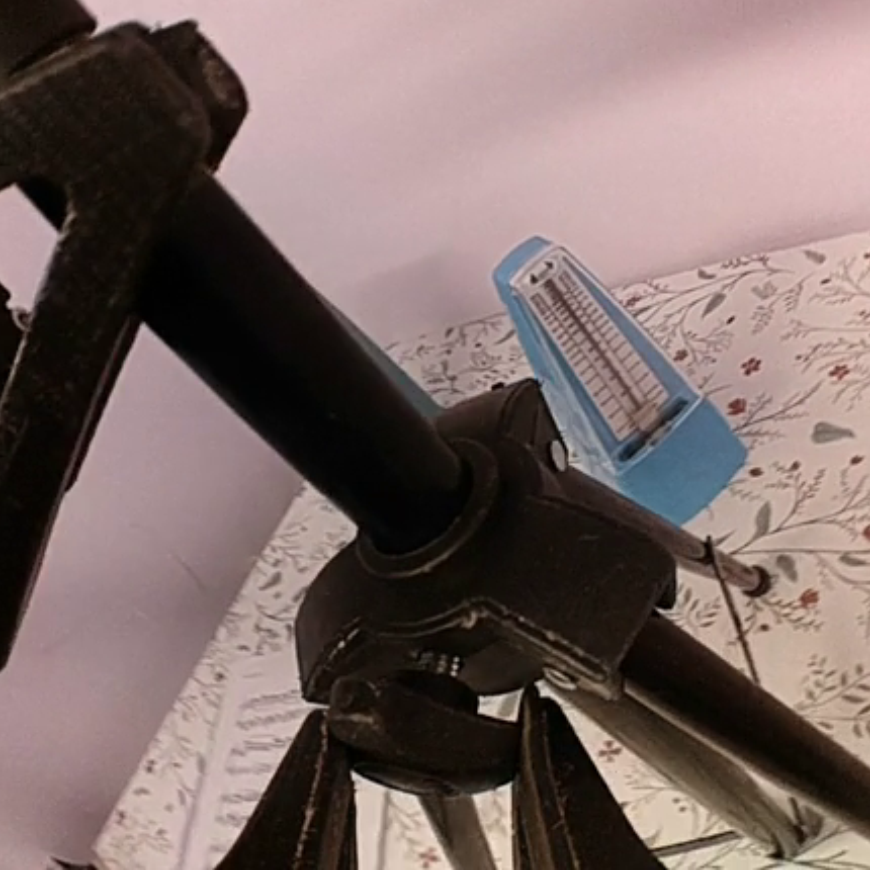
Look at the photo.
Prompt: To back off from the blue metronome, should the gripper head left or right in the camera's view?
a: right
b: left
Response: b

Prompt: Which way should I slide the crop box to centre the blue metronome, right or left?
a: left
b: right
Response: b

